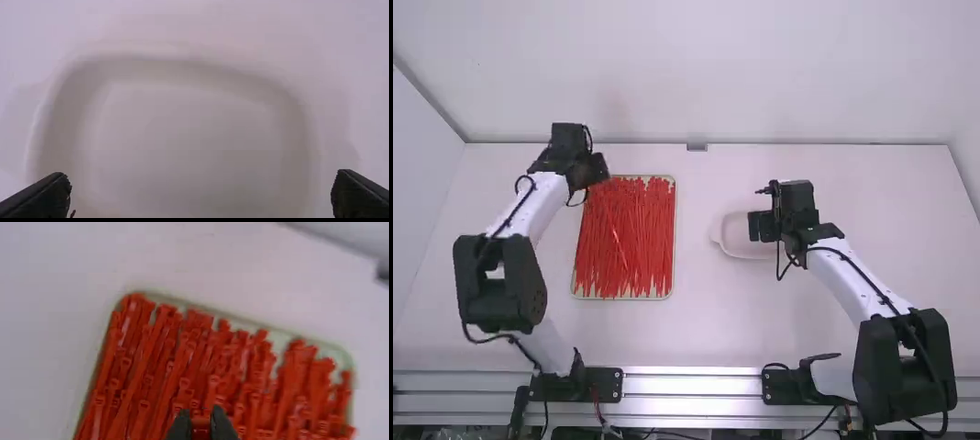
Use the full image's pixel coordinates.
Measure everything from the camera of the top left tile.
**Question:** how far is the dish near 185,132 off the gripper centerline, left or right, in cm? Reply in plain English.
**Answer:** The left/right displacement of the dish near 185,132 relative to the tool tip is 1.3 cm to the left.

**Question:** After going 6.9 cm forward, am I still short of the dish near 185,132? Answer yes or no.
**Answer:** yes

